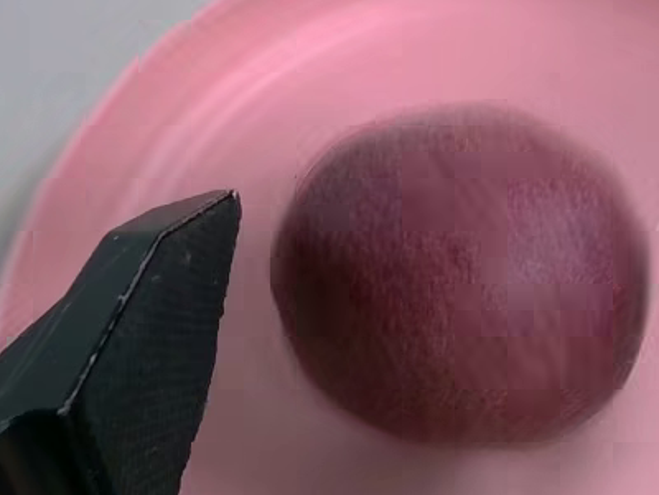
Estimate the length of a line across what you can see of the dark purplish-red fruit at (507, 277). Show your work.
Actual size ~ 5.9 cm
Opposite edges: (272, 277), (648, 277)
Apparent size = 648 - 272 = 376 px
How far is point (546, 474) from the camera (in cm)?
11.8
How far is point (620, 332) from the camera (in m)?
0.095
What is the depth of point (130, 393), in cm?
6.7
